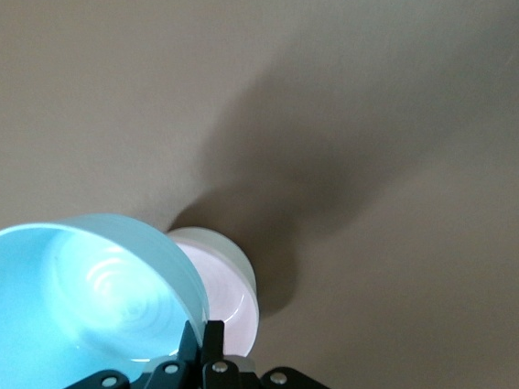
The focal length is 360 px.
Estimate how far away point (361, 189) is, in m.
0.25
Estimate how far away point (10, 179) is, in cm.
32.1
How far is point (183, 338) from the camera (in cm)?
14.4
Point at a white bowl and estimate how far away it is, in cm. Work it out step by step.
Position in the image: (208, 242)
Endpoints: (197, 227), (254, 341)
Span in pixels = sqrt((254 - 197)^2 + (341 - 227)^2) = 127 px
True span: about 9.4 cm
Depth = focal length * true span / span in pixels = 360 * 9.4 / 127 = 26.6 cm
